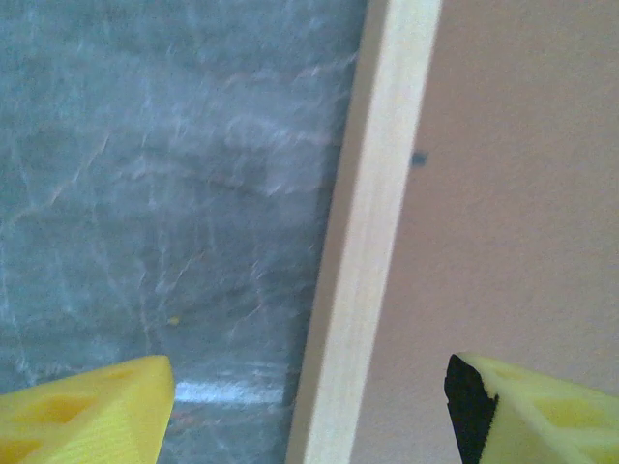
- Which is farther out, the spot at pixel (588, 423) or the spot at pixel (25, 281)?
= spot at pixel (25, 281)
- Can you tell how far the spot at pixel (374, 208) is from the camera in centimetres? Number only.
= 15.5
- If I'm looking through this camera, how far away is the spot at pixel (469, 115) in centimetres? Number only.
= 16.0
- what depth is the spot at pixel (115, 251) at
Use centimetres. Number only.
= 14.0
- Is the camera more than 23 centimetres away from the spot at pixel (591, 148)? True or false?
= false
